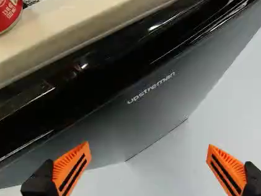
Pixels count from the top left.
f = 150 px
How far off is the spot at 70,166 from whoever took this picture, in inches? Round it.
6 in

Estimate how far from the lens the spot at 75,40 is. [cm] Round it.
17 cm

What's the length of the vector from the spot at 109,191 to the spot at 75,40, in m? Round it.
0.86 m

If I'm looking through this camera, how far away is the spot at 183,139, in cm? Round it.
83 cm

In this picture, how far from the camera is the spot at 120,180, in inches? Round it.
32 in

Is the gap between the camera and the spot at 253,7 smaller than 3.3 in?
no

